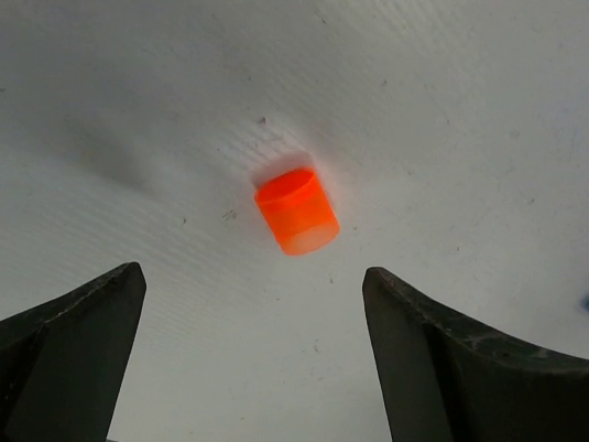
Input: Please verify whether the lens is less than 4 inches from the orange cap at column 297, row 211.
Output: No
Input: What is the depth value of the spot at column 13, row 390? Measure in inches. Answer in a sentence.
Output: Looking through the camera, the spot at column 13, row 390 is about 2.8 inches away.
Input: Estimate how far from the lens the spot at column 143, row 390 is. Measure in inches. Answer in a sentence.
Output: The estimated depth of the spot at column 143, row 390 from the camera is 10.3 inches.
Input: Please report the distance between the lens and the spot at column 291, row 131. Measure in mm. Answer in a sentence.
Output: The spot at column 291, row 131 has a depth from the camera of 166 millimeters.
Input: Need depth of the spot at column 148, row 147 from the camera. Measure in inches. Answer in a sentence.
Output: From the lens, the spot at column 148, row 147 is about 6.3 inches away.
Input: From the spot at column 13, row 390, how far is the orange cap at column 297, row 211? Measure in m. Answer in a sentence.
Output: A string stretched from the spot at column 13, row 390 to the orange cap at column 297, row 211 would measure 0.115 meters.
